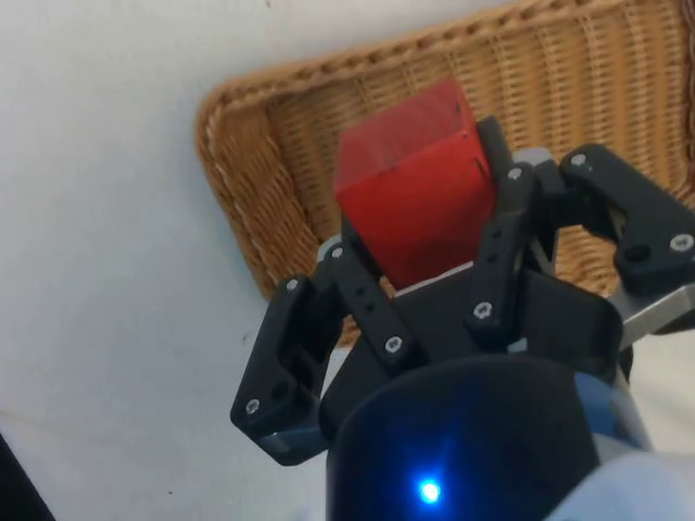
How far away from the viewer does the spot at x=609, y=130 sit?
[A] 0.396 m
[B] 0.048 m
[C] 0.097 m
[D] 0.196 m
[A]
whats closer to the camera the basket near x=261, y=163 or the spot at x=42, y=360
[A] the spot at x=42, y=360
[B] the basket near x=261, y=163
[B]
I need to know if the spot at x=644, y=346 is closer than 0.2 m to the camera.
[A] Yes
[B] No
[B]
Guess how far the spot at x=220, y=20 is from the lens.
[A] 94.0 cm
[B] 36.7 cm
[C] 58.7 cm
[B]
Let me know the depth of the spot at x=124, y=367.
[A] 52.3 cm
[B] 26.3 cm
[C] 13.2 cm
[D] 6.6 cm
[A]
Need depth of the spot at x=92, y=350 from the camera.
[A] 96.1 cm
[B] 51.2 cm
[B]
